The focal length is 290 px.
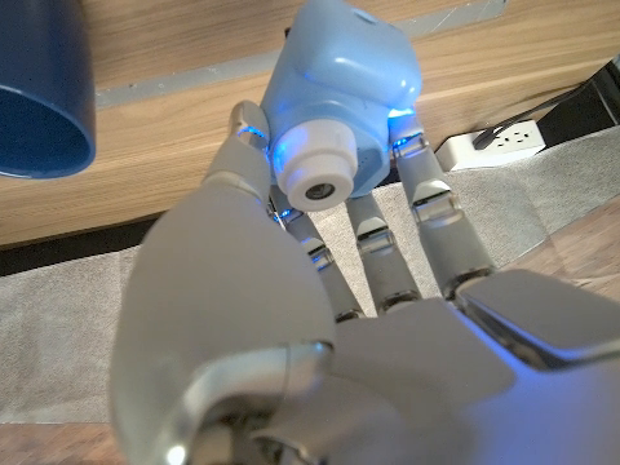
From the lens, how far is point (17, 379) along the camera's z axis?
1.192ft

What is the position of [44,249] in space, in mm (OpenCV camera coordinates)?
(-482, 28, 459)

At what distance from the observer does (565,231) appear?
487 millimetres

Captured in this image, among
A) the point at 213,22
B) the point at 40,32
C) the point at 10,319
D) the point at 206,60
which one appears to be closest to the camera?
the point at 40,32

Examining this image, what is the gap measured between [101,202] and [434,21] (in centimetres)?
46.7

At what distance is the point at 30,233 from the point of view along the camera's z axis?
0.428 m

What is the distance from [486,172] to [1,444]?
2.679 ft

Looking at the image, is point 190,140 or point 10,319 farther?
point 10,319

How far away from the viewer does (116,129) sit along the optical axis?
0.289m

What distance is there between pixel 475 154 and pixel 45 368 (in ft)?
2.356

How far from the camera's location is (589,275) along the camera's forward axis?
47.1cm

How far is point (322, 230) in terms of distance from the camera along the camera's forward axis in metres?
0.455

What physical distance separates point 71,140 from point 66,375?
14.69 inches

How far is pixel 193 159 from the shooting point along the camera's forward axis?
1.222 ft

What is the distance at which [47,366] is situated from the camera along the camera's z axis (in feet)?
1.212

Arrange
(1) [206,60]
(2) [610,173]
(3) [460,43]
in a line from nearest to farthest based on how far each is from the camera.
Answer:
(1) [206,60]
(3) [460,43]
(2) [610,173]

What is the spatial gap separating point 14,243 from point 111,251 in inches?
6.96

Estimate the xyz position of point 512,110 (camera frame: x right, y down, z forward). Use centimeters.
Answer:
(29.1, -16.3, 47.3)

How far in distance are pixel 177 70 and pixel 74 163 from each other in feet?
0.413

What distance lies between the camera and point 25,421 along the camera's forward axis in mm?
349

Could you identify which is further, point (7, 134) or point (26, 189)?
point (26, 189)

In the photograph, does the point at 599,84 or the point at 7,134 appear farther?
the point at 599,84

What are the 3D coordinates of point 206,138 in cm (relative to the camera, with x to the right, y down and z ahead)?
(-12.9, -10.5, 34.2)
